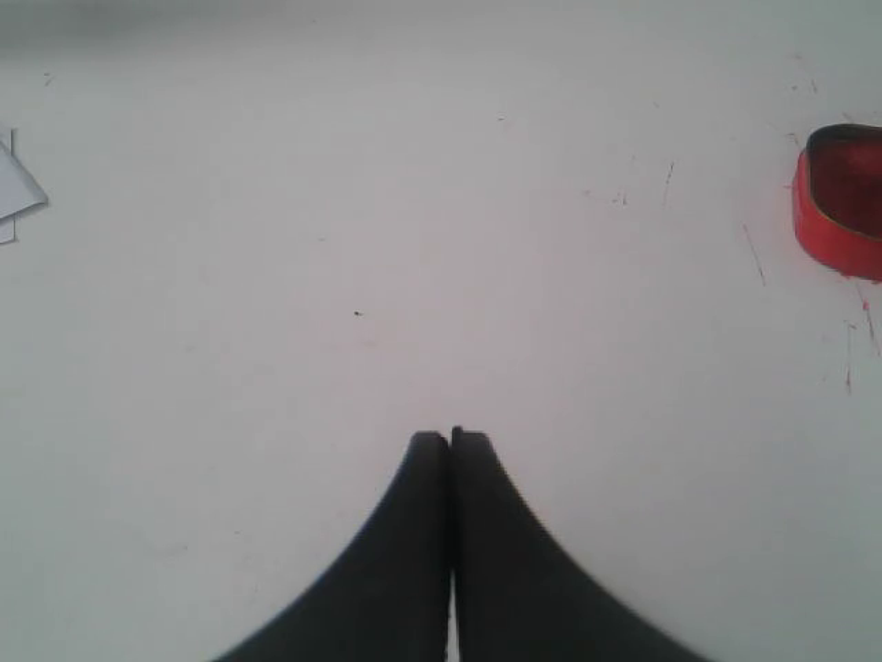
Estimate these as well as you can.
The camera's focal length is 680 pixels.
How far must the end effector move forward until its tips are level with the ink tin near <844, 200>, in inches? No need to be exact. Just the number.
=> 8
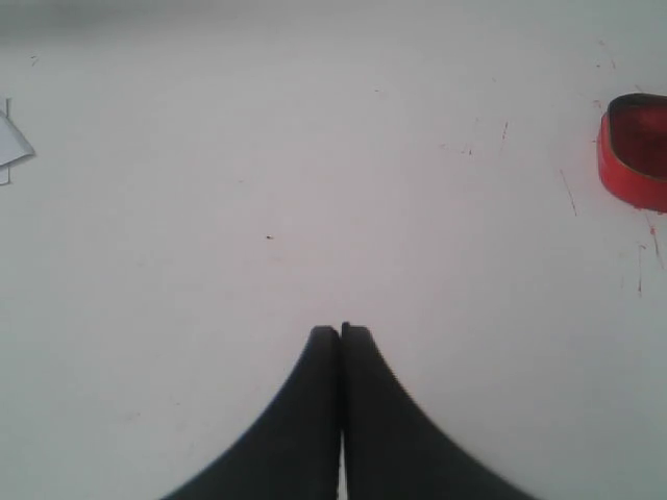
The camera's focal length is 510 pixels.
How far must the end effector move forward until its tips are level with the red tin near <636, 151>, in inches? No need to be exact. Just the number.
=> 8
